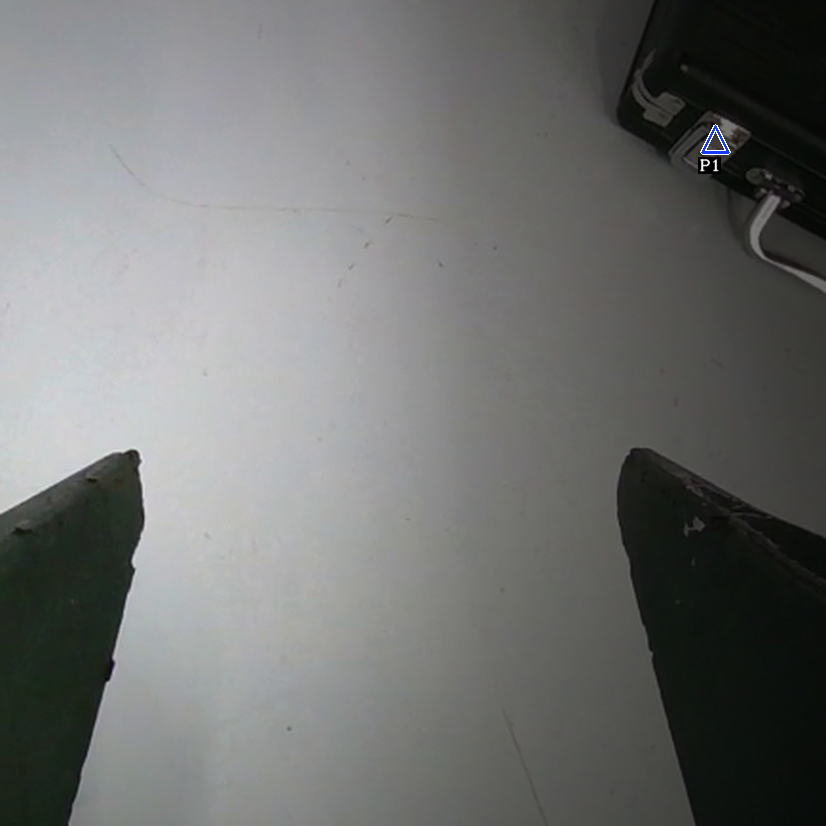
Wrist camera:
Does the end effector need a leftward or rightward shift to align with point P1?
right
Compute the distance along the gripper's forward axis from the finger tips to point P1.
approximately 304 mm
